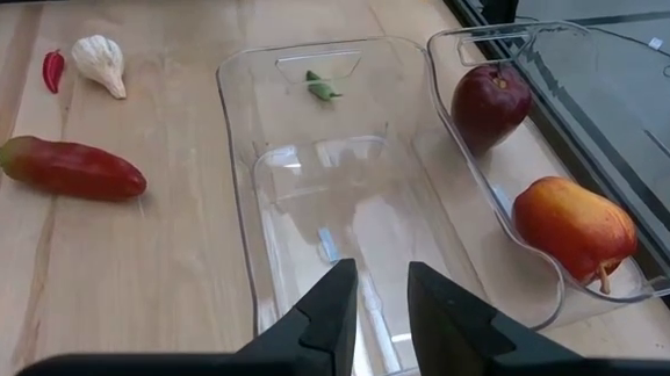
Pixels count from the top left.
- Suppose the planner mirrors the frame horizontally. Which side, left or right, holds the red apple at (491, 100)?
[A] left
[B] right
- A
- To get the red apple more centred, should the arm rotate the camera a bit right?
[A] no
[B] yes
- B
